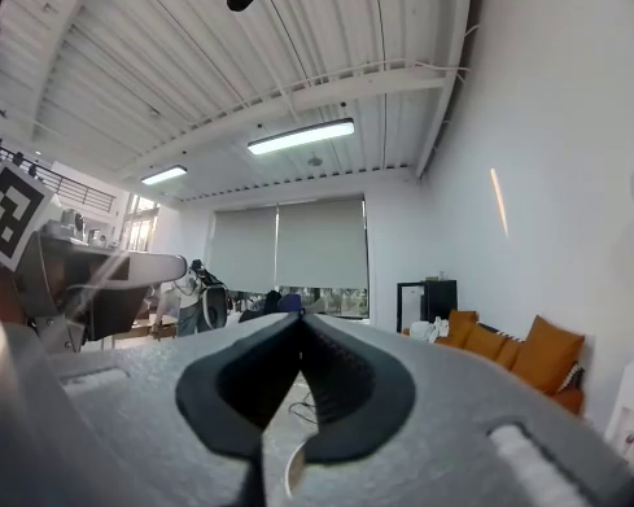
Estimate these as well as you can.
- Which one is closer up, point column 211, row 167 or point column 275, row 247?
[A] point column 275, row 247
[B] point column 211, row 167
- B
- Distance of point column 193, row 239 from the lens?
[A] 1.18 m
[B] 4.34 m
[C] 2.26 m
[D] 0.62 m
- B
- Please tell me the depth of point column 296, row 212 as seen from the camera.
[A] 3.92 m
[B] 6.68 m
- A
